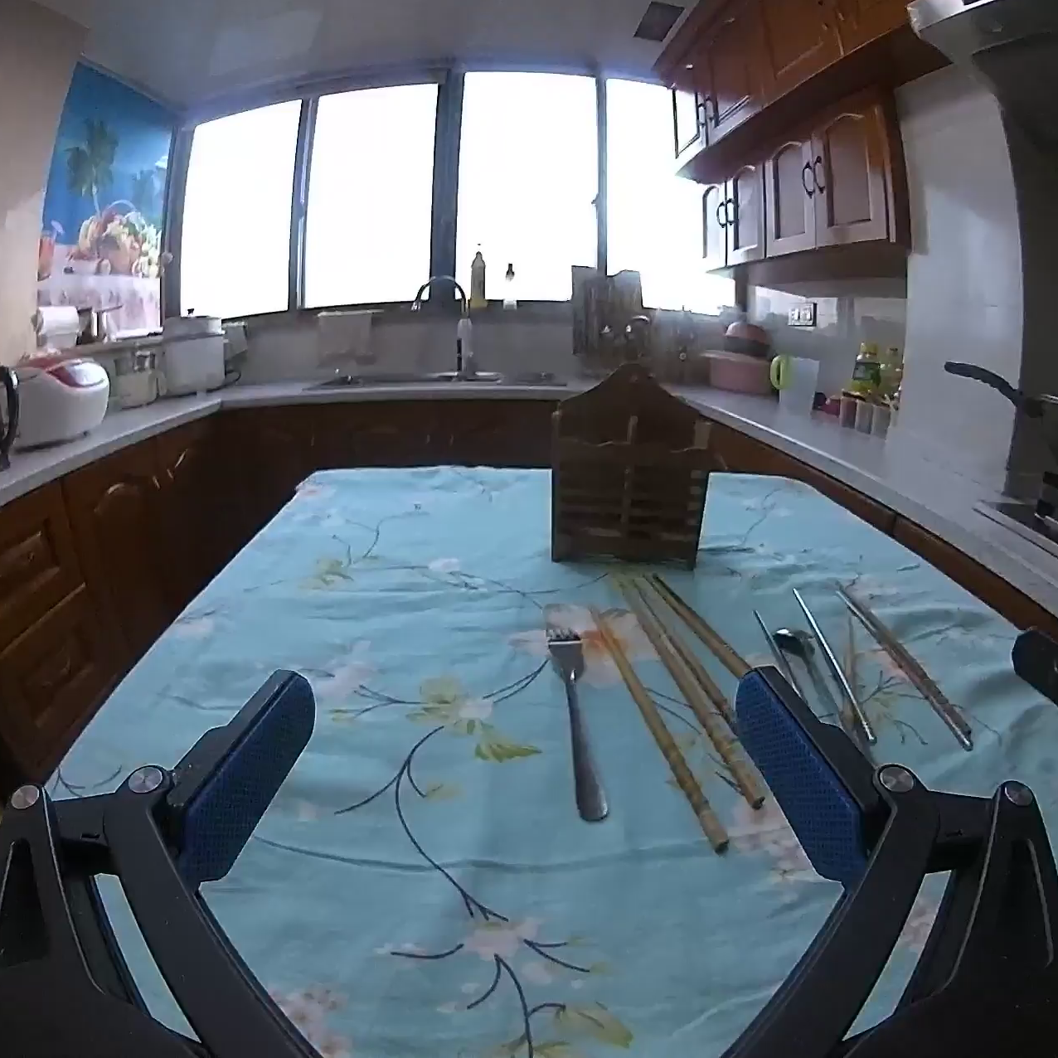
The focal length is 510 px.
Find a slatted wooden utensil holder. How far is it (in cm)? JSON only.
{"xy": [631, 457], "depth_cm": 44.3}
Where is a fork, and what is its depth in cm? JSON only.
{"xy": [562, 644], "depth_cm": 34.5}
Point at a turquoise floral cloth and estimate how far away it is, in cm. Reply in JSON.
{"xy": [419, 895], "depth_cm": 16.8}
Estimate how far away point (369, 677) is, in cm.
30.8
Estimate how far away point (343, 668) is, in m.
0.31
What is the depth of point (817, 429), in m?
1.01
